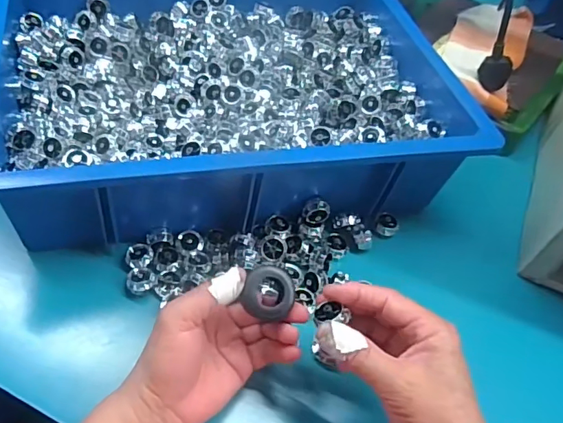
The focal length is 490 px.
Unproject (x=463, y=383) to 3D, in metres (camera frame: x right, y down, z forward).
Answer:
(0.109, 0.105, 0.315)

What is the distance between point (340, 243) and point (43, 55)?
0.353 m

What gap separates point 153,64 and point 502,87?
0.408 m

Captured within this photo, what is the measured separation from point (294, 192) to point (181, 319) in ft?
0.646

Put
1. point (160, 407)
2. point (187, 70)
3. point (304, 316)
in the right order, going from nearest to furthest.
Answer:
point (160, 407)
point (304, 316)
point (187, 70)

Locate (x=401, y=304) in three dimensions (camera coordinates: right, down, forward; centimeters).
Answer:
(7.7, 6.1, 33.5)

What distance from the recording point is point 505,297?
0.558 m

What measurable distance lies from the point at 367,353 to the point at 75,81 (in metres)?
0.396

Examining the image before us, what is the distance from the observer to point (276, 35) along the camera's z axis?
0.557 m

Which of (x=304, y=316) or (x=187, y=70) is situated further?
(x=187, y=70)

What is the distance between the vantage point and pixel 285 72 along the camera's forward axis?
0.534 m

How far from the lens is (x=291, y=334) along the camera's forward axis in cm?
34.1

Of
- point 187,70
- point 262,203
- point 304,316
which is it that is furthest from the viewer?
point 187,70

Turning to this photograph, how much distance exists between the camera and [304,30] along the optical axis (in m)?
0.619

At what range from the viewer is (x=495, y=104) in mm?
592

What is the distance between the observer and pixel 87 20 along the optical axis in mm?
513

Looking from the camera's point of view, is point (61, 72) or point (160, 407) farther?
point (61, 72)

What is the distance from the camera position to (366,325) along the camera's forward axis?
0.369m

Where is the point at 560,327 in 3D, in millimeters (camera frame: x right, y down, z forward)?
(277, 117, 534)

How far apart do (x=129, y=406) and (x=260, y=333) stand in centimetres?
10.9

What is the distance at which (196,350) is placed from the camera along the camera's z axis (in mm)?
326

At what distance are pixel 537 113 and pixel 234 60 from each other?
0.372 metres

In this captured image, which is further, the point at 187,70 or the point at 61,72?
the point at 187,70
